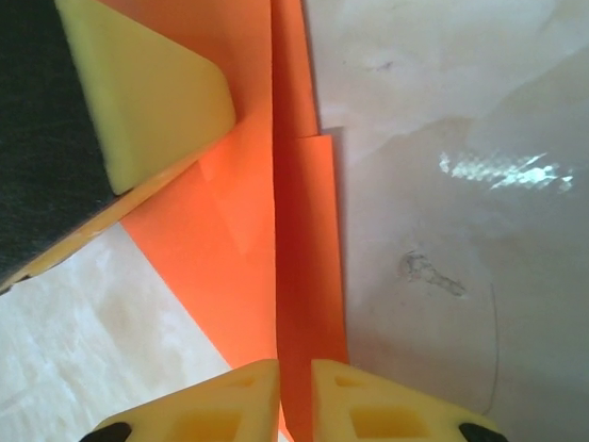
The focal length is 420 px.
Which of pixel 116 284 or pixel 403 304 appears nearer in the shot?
pixel 403 304

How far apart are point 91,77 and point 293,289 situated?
0.217 feet

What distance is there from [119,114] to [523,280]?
78 millimetres

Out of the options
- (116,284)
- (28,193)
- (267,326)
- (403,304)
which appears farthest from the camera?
(116,284)

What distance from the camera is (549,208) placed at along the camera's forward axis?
73mm

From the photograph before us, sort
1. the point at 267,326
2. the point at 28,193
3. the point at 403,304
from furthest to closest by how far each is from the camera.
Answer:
the point at 267,326
the point at 403,304
the point at 28,193

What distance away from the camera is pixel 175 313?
0.470 feet

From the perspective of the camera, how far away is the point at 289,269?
0.356 feet

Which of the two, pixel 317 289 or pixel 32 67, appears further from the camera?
pixel 317 289

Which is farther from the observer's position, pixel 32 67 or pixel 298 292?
pixel 298 292

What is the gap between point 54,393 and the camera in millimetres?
215

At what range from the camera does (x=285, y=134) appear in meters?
0.104

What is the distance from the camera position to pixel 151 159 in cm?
7.6

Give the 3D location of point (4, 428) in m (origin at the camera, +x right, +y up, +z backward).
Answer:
(-0.192, -0.137, -0.274)

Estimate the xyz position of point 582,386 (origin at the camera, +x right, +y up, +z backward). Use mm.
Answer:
(50, -29, -72)

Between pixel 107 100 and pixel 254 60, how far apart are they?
0.153ft

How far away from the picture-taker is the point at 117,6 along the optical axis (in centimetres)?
14.4

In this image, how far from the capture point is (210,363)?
0.134m

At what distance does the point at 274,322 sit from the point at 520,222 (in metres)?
0.066

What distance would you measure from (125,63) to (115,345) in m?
0.133

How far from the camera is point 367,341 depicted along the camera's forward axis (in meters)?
0.098

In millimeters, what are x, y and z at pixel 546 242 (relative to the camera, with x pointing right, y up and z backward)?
(44, -4, -73)

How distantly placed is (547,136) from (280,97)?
0.059 meters
